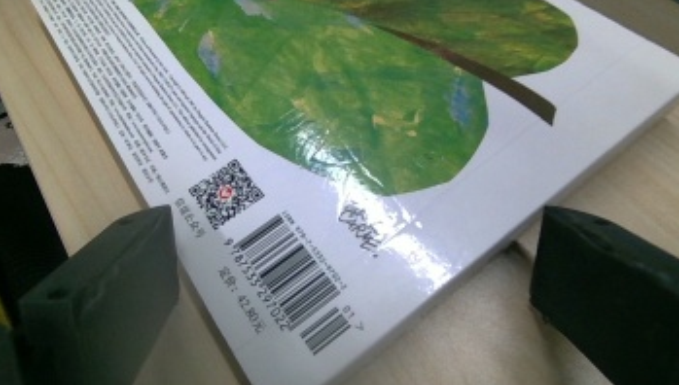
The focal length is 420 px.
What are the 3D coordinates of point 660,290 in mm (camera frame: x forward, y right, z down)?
(62, 46, 14)

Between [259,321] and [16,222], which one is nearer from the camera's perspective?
[259,321]

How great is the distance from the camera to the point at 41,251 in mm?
174

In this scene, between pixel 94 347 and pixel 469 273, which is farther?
pixel 469 273

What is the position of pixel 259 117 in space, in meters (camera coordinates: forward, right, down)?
(0.112, -0.021, -0.020)

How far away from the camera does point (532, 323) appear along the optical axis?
0.103 m

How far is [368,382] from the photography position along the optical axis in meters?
0.099

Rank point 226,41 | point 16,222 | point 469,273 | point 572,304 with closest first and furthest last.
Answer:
point 572,304 → point 469,273 → point 226,41 → point 16,222

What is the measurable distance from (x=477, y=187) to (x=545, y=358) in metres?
0.043

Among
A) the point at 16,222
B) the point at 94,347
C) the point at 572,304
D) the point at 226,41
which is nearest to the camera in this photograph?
the point at 94,347

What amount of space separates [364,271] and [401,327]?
0.049 feet

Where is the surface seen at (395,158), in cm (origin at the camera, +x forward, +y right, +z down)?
(11.1, 1.5, -0.9)

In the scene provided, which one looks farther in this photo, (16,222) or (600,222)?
(16,222)

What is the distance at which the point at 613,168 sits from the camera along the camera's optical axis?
0.121 m

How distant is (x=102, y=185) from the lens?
0.418ft

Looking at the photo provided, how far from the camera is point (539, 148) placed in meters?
0.109

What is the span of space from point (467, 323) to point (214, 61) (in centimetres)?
10.1

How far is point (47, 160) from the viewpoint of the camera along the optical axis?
0.133 metres

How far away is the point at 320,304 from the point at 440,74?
71 millimetres

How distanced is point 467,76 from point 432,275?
58mm

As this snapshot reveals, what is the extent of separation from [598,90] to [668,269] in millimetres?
67

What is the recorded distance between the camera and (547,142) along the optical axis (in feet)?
0.361

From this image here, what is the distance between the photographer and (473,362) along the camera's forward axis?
0.100 meters
